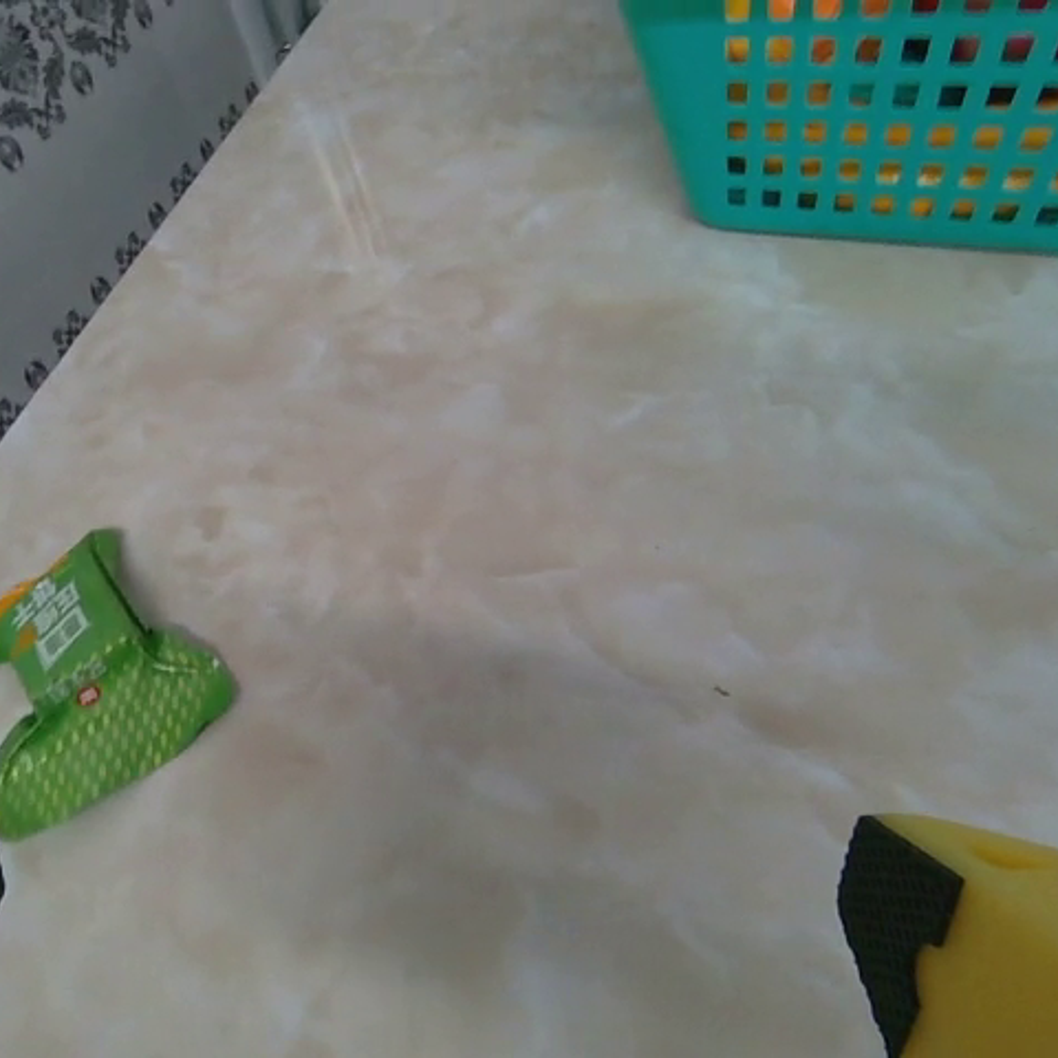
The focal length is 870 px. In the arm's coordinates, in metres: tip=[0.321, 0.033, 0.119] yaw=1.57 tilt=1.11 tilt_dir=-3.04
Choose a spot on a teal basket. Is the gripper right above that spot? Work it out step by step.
Teal basket: pixel (911, 133)
Spot straight below the gripper: (525, 1009)
Gap right in the image ~ 0.129 m
Gap up in the image ~ 0.205 m
Image right, in the arm's axes = (cos(yaw), sin(yaw)) = (cos(1.57), sin(1.57)) = (0.001, 1.000)
Image up, in the arm's axes = (-sin(yaw), cos(yaw)) = (-1.000, 0.001)
Move = gap right * image right + gap up * image up = 0.129 * (0.001, 1.000) + 0.205 * (-1.000, 0.001) = (-0.205, 0.129) m
New position = tip + move = (0.321, 0.033) + (-0.205, 0.129) = (0.116, 0.162) m
Distance to move = sqrt((-0.205)**2 + 0.129**2) = 0.242 m
Lined up (within 0.02 m)? 0.242 >= 0.02, so no
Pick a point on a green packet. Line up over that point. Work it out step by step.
Green packet: pixel (84, 684)
Spot straight below the gripper: (525, 1009)
Gap right in the image ~ -0.113 m
Gap up in the image ~ 0.080 m
Image right, in the arm's axes = (cos(yaw), sin(yaw)) = (cos(1.57), sin(1.57)) = (0.001, 1.000)
Image up, in the arm's axes = (-sin(yaw), cos(yaw)) = (-1.000, 0.001)
Move = gap right * image right + gap up * image up = -0.113 * (0.001, 1.000) + 0.080 * (-1.000, 0.001) = (-0.080, -0.113) m
New position = tip + move = (0.321, 0.033) + (-0.080, -0.113) = (0.241, -0.080) m
Distance to move = sqrt((-0.080)**2 + (-0.113)**2) = 0.138 m
Lined up to begin with (within 0.02 m)? 0.138 >= 0.02, so no
